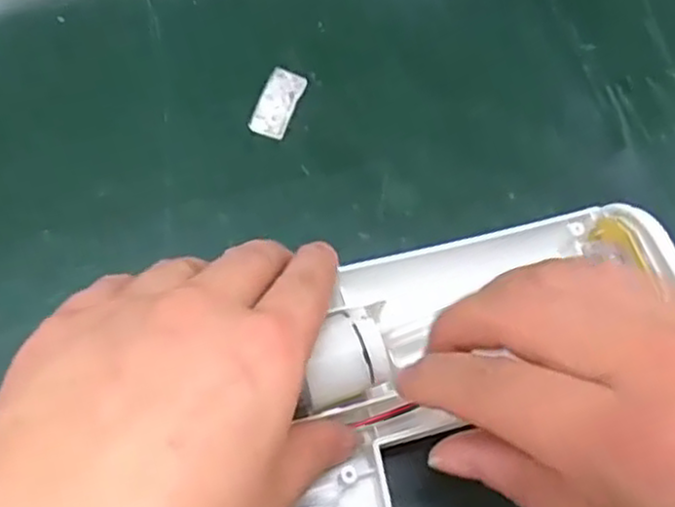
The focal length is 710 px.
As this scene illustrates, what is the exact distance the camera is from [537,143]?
315mm

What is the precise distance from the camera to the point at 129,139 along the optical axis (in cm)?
29.7

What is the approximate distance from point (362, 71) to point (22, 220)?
160 millimetres

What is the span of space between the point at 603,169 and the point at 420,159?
7.7 cm

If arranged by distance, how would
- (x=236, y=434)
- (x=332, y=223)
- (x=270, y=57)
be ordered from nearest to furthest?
1. (x=236, y=434)
2. (x=332, y=223)
3. (x=270, y=57)

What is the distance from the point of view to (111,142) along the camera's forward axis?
0.296m

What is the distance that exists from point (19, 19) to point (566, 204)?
25.5cm

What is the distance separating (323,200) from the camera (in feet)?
0.970

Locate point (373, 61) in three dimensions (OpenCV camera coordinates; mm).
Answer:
(16, -87, 326)

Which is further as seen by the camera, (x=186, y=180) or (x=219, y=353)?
(x=186, y=180)

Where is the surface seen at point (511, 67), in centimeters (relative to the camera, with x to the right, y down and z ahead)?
(7.9, -8.5, 33.1)

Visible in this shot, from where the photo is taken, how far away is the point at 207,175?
0.295 metres

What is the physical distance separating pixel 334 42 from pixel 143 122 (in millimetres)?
95

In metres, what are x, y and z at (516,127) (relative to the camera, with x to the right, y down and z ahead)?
(0.078, -0.056, 0.318)

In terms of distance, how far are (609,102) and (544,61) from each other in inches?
1.35

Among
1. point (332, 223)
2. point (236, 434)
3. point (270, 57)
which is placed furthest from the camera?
point (270, 57)

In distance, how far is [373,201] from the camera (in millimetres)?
299

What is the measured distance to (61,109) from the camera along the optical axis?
0.982 feet

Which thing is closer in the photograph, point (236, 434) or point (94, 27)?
point (236, 434)

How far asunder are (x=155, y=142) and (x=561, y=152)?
174mm

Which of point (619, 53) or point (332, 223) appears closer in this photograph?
point (332, 223)

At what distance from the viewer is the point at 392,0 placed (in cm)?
33.5

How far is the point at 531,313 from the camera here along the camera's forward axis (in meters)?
0.182
